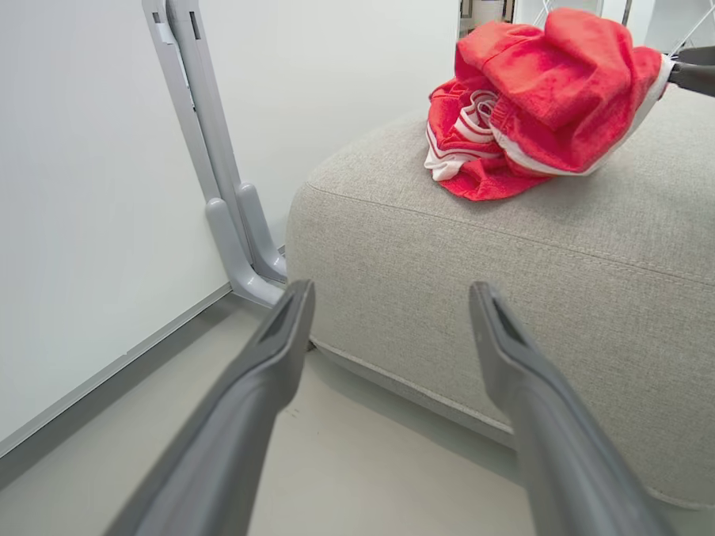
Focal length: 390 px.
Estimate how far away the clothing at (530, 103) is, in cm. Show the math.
True span ~ 19.3 cm
Opposite edges: (428, 125), (668, 74)
Span in the image = sqrt((668 - 428)**2 + (125 - 74)**2) = 245 px
Distance = focal length * true span / span in the image = 390 * 19.3 / 245 = 30.7 cm
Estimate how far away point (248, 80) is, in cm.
63.8
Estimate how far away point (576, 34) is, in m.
0.274
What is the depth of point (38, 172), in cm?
42.7
